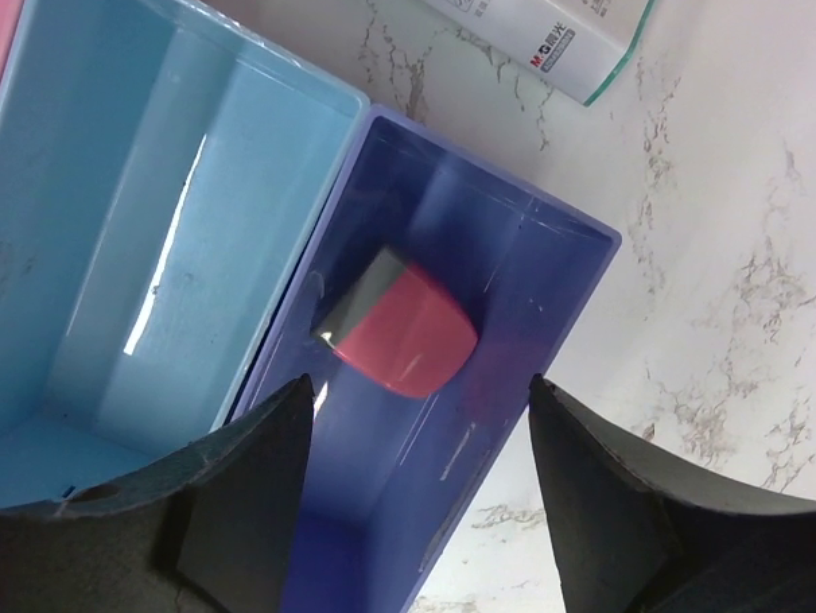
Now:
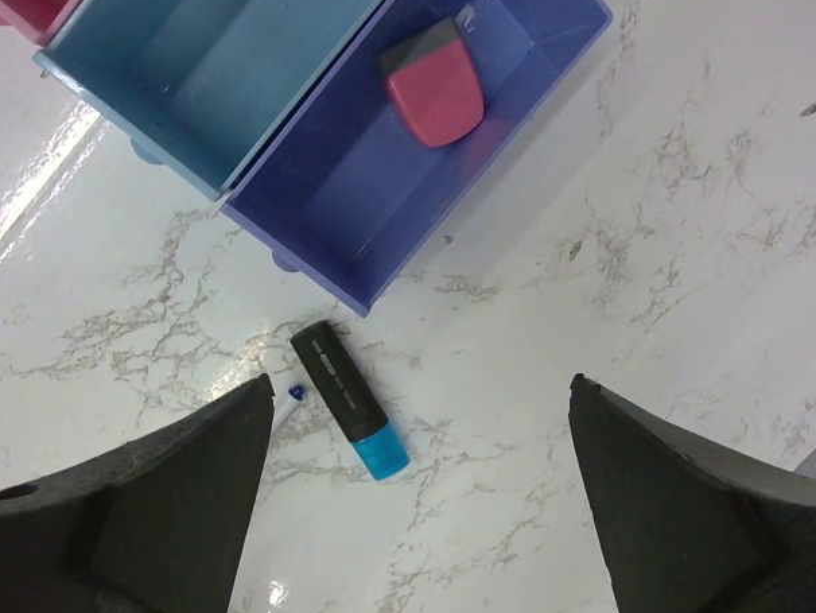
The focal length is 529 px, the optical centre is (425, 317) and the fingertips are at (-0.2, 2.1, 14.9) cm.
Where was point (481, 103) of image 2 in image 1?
[467, 325]
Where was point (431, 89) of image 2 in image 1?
[392, 340]
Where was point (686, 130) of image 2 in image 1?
[775, 248]
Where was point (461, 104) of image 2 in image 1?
[437, 340]
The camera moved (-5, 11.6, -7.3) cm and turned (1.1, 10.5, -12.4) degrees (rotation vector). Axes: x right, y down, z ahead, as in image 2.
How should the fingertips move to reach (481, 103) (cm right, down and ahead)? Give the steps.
Match in image 1: (467, 325)
Lens distortion: small
With the camera's turn undone = (467, 325) rotated by (-1.1, -10.5, 12.4) degrees = (367, 334)
Disparity in y = 334 − 103 = 231 px
Pixels from centre = 334 − 317 = 17 px
Depth = (focal length × move down − pixels from centre × move ahead) ÷ disparity = (529 × 11.6 − 17 × (-7.3)) ÷ 231 = (6136.4 − (-124.1)) ÷ 231 = 6260.5 ÷ 231 = 27.1 cm
Right of the camera = (x − centre x) × depth ÷ focal length = (481 − 425) × 27.1 ÷ 529 = 2.9 cm
Down from the camera = (y − centre y) × depth ÷ focal length = (103 − 317) × 27.1 ÷ 529 = -11.0 cm
From the fingertips = (right, down, depth) − fingertips = (2.9, -11.0, 27.1) − (-0.2, 2.1, 14.9) = (3.1, -13.1, 12.2) cm
Between the fingers? no
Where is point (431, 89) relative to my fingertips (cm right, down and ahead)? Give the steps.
Match in image 1: (392, 340)
Lens distortion: small
With the camera's turn undone = (392, 340) rotated by (-1.1, -10.5, 12.4) degrees = (288, 332)
Disparity in y = 332 − 89 = 243 px
Pixels from centre = 332 − 317 = 15 px
Depth = (focal length × move down − pixels from centre × move ahead) ÷ disparity = (529 × 11.6 − 15 × (-7.3)) ÷ 243 = (6136.4 − (-109.5)) ÷ 243 = 6245.9 ÷ 243 = 25.7 cm
Right of the camera = (x − centre x) × depth ÷ focal length = (431 − 425) × 25.7 ÷ 529 = 0.3 cm
Down from the camera = (y − centre y) × depth ÷ focal length = (89 − 317) × 25.7 ÷ 529 = -11.1 cm
From the fingertips = (right, down, depth) − fingertips = (0.3, -11.1, 25.7) − (-0.2, 2.1, 14.9) = (0.5, -13.2, 10.8) cm
Between the fingers? no
